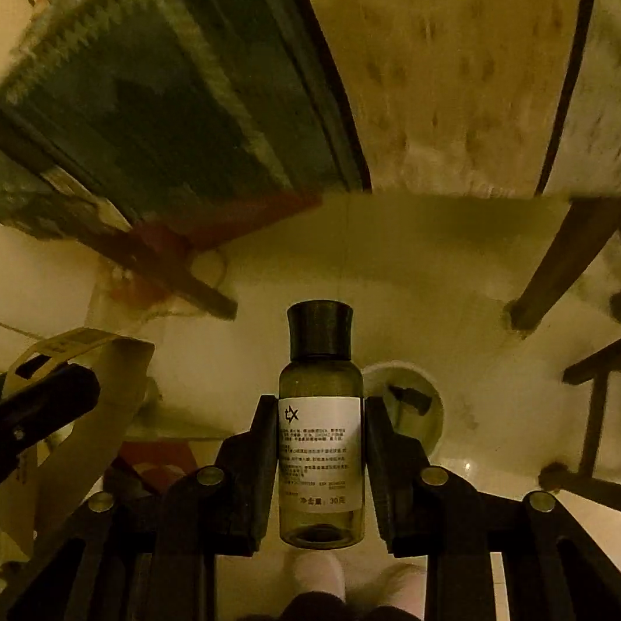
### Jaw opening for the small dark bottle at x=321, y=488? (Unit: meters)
0.025 m.

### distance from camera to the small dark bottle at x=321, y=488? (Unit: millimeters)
97 mm.

